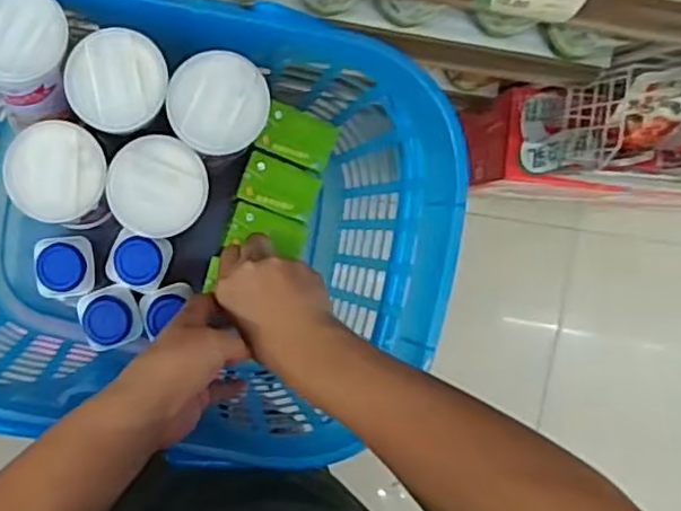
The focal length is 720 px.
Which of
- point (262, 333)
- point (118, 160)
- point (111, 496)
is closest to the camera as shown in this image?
point (111, 496)

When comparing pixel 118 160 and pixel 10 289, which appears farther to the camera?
pixel 10 289

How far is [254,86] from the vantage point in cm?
46.3

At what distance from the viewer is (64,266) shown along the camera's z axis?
54.1 cm

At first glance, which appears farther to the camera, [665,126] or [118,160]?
[665,126]

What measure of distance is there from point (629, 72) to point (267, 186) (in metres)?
0.409

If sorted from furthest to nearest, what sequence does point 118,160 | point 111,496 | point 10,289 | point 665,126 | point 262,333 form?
point 665,126 → point 10,289 → point 262,333 → point 118,160 → point 111,496

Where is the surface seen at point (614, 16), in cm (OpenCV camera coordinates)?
(18.1, -16.7, 56.0)

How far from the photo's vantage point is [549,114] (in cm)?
97.6

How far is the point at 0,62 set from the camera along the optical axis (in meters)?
0.420

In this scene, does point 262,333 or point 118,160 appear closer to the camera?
point 118,160

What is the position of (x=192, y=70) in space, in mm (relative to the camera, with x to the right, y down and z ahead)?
(-98, -119, 454)

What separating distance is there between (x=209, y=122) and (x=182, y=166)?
33 millimetres

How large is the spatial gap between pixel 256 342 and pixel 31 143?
208mm

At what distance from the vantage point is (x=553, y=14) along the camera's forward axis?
21.74 inches

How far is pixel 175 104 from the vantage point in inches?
17.88

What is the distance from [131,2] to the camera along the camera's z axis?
0.474 meters

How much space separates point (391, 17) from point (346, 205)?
17.6cm

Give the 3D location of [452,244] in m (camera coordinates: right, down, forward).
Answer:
(0.067, -0.007, 0.507)

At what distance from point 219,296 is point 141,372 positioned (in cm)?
12.2

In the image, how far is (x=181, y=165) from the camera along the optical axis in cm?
45.7

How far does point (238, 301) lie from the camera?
529 millimetres

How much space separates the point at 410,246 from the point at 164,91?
8.67 inches
